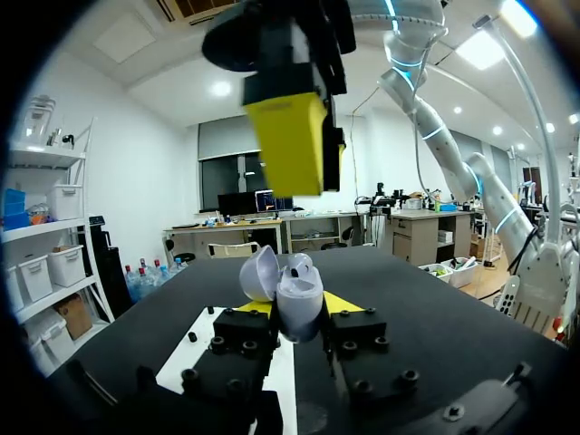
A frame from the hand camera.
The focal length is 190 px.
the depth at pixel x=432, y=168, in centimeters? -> 281.1 cm
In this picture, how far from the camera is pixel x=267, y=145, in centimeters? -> 7.2 cm
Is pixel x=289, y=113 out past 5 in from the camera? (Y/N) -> N
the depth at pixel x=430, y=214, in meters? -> 1.576 m
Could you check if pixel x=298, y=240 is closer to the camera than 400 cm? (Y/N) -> Y
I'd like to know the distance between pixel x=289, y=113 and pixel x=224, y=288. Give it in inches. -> 16.6 in
